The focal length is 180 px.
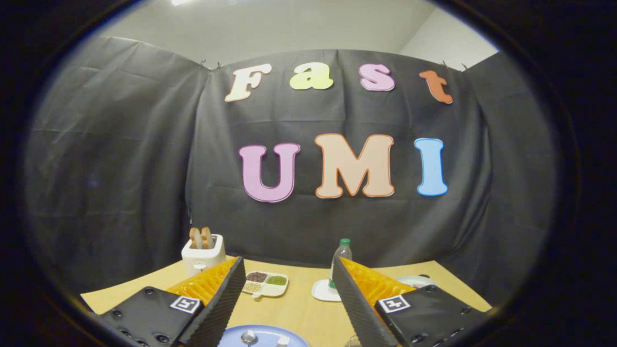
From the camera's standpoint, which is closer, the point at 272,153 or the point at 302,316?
the point at 302,316

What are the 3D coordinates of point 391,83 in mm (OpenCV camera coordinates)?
(452, -559, 787)

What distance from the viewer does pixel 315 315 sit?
0.35m

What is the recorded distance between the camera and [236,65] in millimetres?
979

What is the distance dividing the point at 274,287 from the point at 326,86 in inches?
40.87

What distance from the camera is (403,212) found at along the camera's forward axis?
2.306ft

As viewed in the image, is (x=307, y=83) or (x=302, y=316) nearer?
(x=302, y=316)

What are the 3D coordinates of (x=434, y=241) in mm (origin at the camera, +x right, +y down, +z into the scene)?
(608, 345, 649)

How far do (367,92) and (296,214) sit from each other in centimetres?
76.5

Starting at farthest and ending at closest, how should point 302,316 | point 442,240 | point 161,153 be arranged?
point 161,153 → point 442,240 → point 302,316

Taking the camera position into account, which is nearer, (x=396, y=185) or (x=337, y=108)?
(x=396, y=185)

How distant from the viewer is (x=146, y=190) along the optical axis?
0.63 m

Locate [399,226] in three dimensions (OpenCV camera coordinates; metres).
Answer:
(0.404, 0.258, 0.699)

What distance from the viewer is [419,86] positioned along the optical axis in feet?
2.47

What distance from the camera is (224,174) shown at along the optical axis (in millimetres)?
836

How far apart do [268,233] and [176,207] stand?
0.54m

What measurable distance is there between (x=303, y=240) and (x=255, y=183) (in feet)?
1.20

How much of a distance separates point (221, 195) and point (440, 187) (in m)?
1.05

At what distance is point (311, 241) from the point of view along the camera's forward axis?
0.74 meters

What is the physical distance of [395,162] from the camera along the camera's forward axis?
73.6cm

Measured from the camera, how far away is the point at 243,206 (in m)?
0.80

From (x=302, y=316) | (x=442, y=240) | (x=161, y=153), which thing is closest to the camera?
(x=302, y=316)

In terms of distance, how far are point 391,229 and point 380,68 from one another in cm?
96.9
